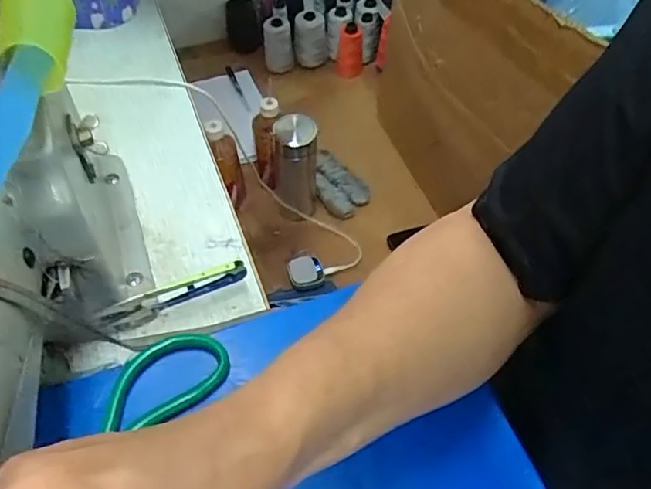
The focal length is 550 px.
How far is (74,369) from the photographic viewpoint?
417 millimetres

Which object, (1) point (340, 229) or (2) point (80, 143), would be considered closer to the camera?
(2) point (80, 143)

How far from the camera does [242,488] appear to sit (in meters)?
0.203

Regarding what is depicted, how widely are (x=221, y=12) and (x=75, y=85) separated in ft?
2.114

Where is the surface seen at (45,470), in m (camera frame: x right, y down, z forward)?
(-0.096, 0.078, 0.188)

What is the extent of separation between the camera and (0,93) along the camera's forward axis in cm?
29.2

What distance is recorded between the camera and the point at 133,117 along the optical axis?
0.568 m

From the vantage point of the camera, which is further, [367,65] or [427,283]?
[367,65]

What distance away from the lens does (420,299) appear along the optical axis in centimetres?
30.1

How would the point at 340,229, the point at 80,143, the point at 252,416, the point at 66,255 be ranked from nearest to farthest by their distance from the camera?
the point at 252,416, the point at 66,255, the point at 80,143, the point at 340,229

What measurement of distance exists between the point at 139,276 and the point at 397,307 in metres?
0.253

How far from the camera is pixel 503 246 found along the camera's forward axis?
338mm

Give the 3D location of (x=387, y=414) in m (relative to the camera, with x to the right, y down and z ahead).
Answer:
(0.031, 0.087, 0.282)

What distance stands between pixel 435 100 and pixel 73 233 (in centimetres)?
63.6

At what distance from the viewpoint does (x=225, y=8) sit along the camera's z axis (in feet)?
3.689

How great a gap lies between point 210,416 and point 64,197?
0.591 feet

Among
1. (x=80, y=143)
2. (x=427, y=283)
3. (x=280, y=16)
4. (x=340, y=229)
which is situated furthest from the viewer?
(x=280, y=16)

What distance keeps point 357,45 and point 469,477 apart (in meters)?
1.031

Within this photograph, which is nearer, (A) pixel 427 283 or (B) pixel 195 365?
(A) pixel 427 283

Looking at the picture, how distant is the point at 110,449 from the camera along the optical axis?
0.199 metres

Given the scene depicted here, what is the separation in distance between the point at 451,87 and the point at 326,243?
0.342m

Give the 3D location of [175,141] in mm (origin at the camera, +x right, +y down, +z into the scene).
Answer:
(-153, -105, 556)

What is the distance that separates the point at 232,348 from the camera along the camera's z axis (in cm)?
41.2
